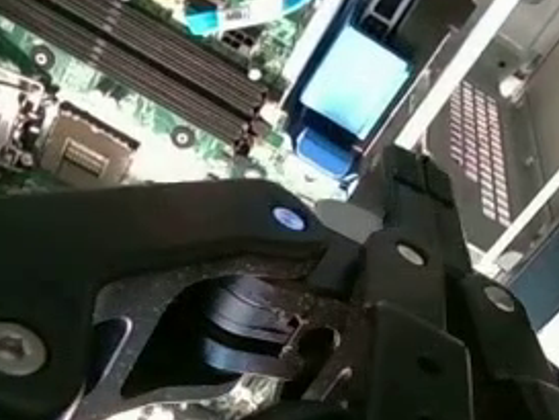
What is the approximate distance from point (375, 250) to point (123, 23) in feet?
0.908

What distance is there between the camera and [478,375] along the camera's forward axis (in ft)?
0.357

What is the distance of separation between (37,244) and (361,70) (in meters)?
0.148

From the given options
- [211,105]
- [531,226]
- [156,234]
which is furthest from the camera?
[211,105]

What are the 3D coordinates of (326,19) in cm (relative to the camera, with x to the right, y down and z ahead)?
(1.3, -5.2, 22.6)

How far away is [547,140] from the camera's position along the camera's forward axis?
0.302 m

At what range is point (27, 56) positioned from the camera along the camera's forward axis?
1.296ft

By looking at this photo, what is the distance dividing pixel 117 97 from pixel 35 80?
3.8 cm

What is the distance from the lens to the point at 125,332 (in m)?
0.100

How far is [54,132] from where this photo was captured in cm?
41.1

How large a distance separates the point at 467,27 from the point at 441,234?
0.094 meters

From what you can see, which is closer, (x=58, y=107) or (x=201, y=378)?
(x=201, y=378)

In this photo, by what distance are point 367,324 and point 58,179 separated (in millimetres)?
354

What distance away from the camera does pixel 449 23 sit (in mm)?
216

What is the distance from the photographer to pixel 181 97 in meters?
0.386

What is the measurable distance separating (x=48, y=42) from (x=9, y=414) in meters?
0.335

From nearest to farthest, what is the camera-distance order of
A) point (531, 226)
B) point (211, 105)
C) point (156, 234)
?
point (156, 234), point (531, 226), point (211, 105)

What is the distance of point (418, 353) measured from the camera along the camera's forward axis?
94 millimetres

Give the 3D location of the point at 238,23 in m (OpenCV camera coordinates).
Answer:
(-0.015, -0.071, 0.317)

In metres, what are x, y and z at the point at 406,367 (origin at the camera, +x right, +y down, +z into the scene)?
(0.014, 0.018, 0.090)

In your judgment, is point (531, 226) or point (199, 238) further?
point (531, 226)

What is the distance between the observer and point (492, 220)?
0.856 feet
